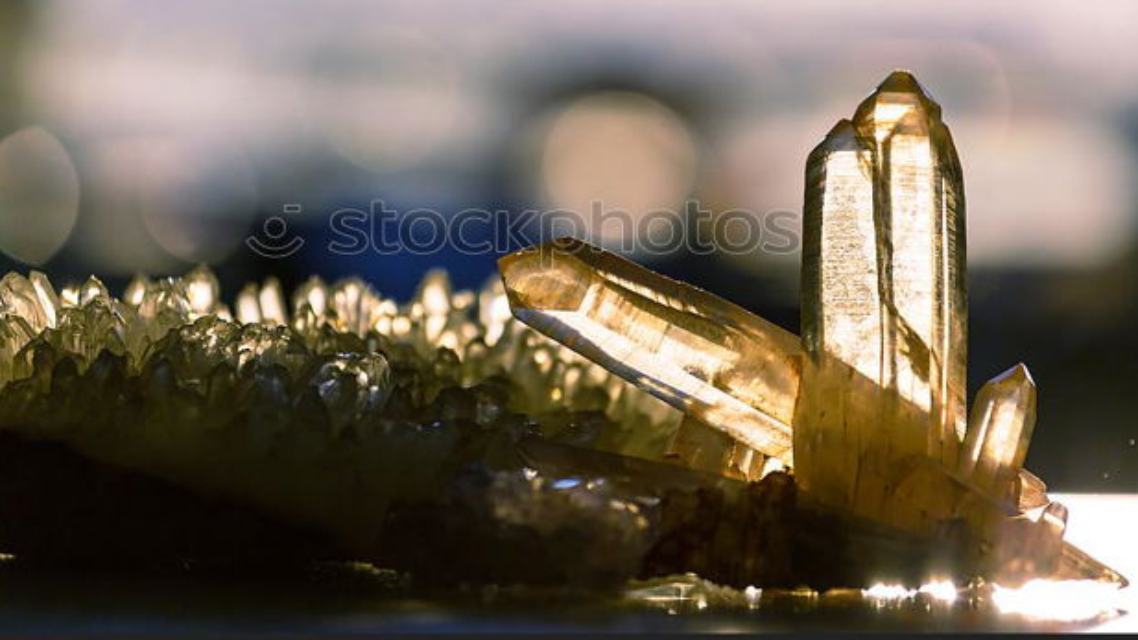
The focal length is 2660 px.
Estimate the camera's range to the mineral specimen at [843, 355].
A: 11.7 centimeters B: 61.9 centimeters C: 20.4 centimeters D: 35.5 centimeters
D
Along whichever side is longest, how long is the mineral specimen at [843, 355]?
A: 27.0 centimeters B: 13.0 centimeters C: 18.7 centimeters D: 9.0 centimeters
D
